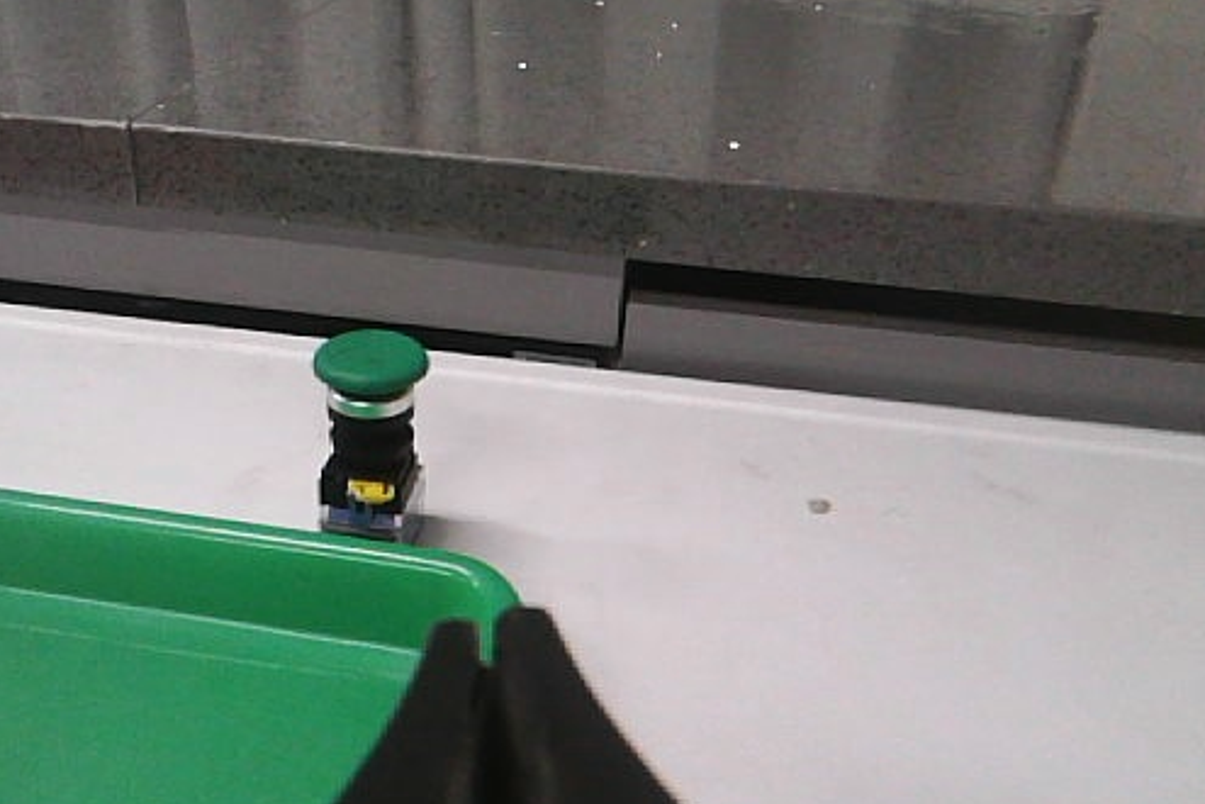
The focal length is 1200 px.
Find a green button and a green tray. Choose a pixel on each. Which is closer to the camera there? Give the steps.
Green button: at (366, 364), depth ≈ 39.1 cm
Green tray: at (25, 734), depth ≈ 34.4 cm
Depths: 34.4 < 39.1
Closer: green tray
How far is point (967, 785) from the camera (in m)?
0.341
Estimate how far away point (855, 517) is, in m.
0.456
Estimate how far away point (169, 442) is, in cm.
48.8
